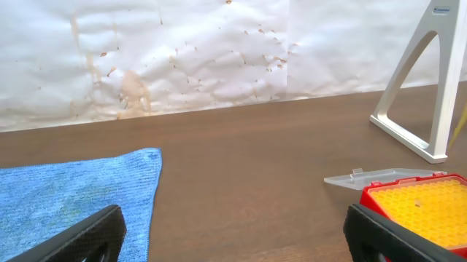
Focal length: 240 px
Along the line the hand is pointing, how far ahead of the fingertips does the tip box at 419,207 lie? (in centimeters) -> approx. 12.2 cm
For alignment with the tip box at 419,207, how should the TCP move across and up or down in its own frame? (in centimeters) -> right 18.8 cm, down 10.3 cm
